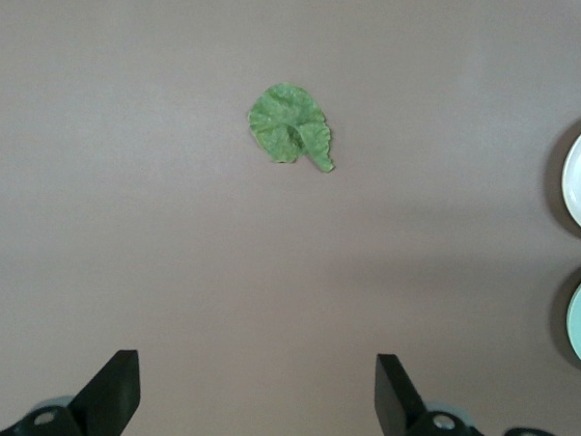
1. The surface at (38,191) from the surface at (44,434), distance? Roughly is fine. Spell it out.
Sixty-two centimetres
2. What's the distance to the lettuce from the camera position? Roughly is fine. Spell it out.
Fifty-nine centimetres
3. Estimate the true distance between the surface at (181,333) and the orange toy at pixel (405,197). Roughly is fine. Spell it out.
No orange toy in this image
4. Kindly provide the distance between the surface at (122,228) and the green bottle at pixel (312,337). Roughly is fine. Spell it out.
Not in this picture
